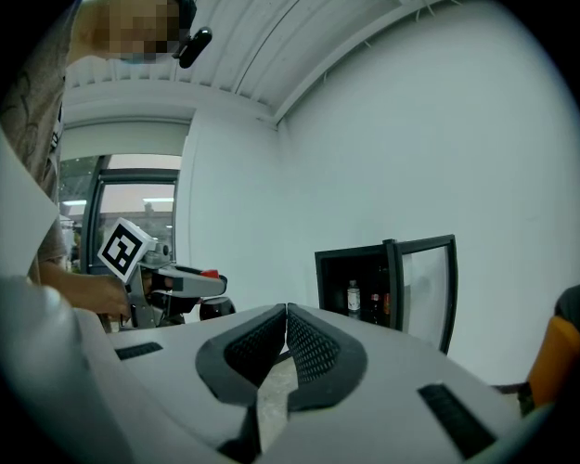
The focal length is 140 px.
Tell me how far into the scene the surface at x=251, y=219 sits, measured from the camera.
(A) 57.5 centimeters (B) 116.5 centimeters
(B) 116.5 centimeters
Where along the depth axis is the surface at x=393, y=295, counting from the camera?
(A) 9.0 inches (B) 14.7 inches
(B) 14.7 inches
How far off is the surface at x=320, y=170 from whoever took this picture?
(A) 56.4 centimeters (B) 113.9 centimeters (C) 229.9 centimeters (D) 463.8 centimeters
(B) 113.9 centimeters
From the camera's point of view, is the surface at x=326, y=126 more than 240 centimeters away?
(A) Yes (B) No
(B) No
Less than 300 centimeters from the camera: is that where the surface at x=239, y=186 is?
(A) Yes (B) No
(A) Yes
